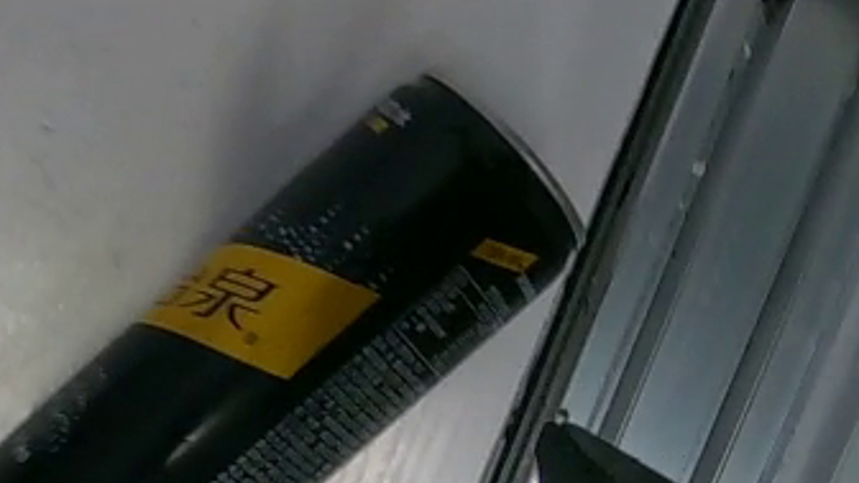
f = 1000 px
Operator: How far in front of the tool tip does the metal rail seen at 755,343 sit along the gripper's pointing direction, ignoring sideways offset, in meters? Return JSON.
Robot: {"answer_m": 0.083}
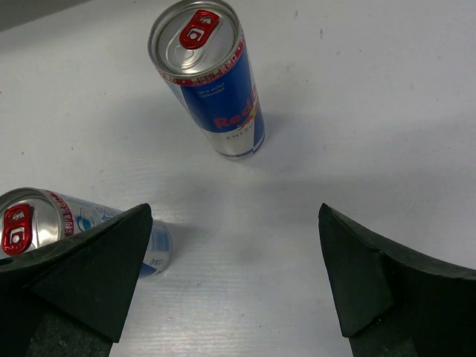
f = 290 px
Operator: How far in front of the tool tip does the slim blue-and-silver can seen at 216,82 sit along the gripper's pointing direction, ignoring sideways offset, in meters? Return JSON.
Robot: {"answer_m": 0.057}
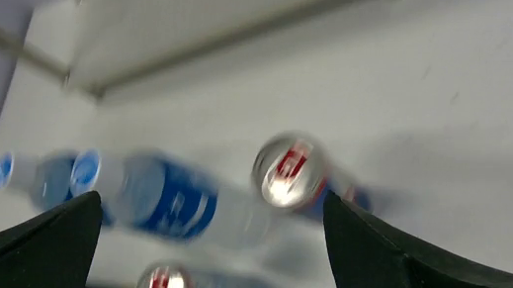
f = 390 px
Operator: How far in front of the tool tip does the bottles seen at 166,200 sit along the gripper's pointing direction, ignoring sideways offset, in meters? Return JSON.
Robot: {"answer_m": 0.071}
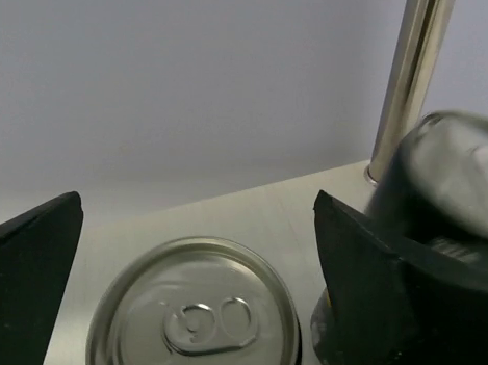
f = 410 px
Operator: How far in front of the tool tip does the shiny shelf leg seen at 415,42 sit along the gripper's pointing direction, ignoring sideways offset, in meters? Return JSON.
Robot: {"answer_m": 0.115}
